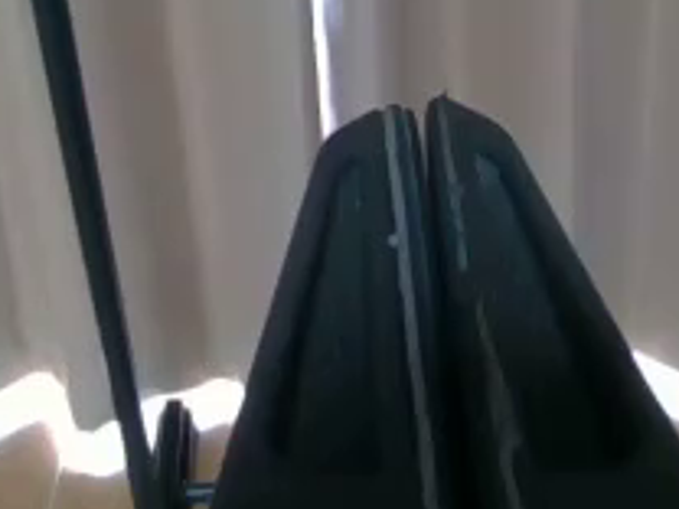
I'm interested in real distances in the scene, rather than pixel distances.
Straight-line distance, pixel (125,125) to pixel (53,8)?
0.279 metres.
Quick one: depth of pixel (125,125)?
0.959 metres.
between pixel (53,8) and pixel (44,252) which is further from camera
Pixel (44,252).
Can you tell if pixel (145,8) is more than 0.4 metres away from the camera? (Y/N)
Y.
